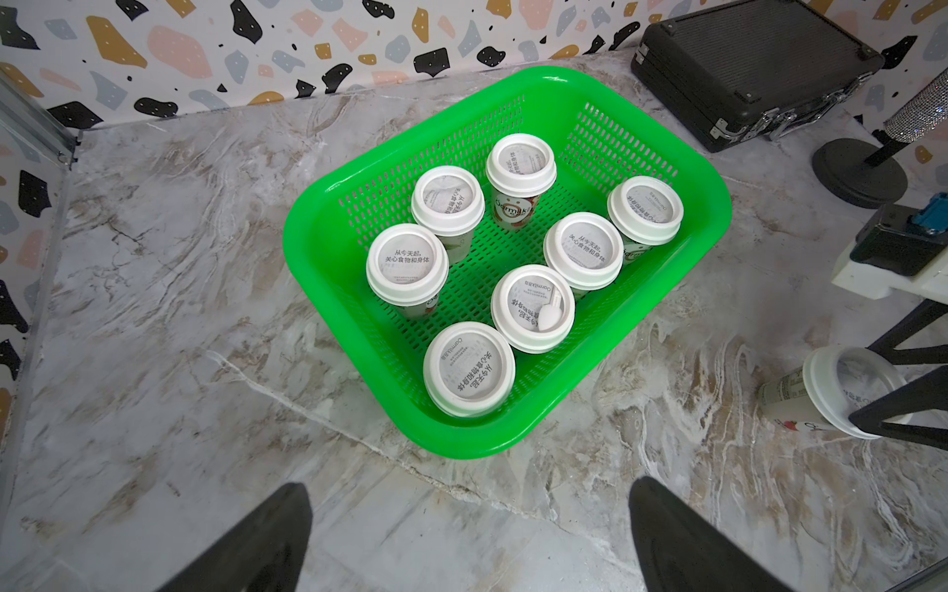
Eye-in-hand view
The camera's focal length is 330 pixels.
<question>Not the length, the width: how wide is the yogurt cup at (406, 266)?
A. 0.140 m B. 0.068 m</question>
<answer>B. 0.068 m</answer>
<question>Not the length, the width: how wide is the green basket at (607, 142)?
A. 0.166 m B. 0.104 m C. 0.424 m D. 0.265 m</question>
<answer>D. 0.265 m</answer>
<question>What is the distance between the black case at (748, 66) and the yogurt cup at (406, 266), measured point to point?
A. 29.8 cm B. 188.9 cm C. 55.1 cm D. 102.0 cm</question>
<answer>C. 55.1 cm</answer>
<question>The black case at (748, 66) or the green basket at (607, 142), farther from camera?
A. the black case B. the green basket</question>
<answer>A. the black case</answer>
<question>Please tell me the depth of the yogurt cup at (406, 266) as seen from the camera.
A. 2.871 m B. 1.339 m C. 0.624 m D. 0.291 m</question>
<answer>D. 0.291 m</answer>
